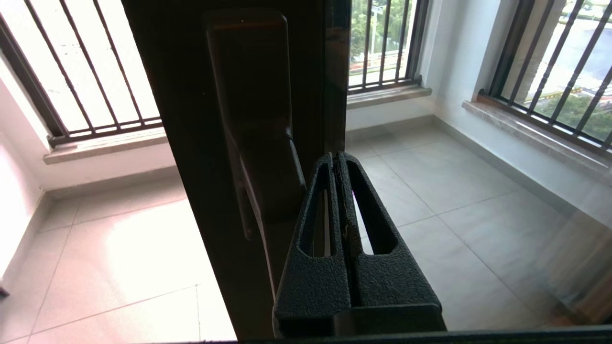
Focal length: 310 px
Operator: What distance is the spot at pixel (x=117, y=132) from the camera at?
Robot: 1.55 m
